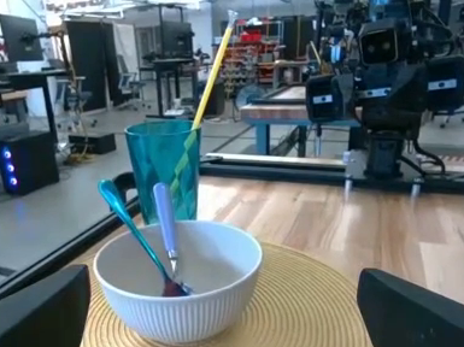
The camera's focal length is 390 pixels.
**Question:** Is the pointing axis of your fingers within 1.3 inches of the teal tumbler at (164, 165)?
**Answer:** No.

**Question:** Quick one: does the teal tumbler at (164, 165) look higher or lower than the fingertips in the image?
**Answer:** Higher.

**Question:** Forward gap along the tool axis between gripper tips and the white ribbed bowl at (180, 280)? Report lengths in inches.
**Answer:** 10

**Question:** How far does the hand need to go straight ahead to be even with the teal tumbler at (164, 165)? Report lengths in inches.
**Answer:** 14

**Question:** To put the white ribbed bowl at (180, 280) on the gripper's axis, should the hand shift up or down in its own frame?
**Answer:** down

